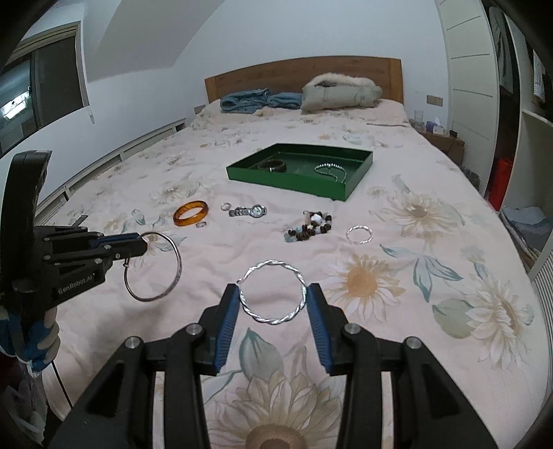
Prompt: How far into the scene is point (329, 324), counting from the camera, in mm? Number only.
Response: 83

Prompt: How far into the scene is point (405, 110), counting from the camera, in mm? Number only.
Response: 1324

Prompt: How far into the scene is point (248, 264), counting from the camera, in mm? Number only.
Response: 271

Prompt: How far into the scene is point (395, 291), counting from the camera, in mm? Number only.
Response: 194

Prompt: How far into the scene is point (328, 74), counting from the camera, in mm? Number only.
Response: 1164

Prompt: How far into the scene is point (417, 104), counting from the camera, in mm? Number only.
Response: 1243

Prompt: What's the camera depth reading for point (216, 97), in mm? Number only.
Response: 1798

